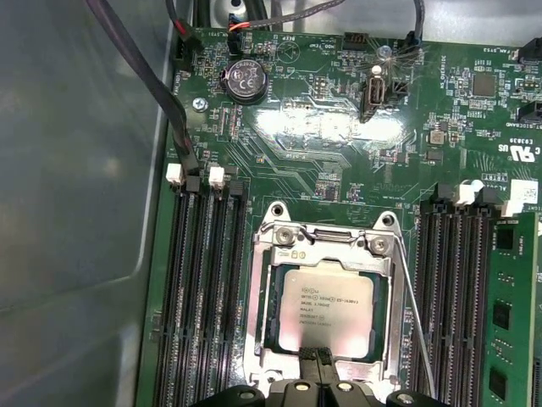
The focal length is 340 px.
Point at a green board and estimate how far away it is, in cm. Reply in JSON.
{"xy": [300, 146], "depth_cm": 17.4}
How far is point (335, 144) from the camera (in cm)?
17.3
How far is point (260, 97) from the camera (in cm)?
17.6
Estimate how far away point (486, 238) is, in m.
0.16
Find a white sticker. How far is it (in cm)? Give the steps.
Position in the image: (523, 191)
Endpoints: (523, 202), (525, 180)
Size in pixels = sqrt((525 - 523)^2 + (202 - 180)^2) = 22 px
Real size: about 1.1 cm
Depth = focal length * real size / size in pixels = 340 * 1.1 / 22 = 17.0 cm
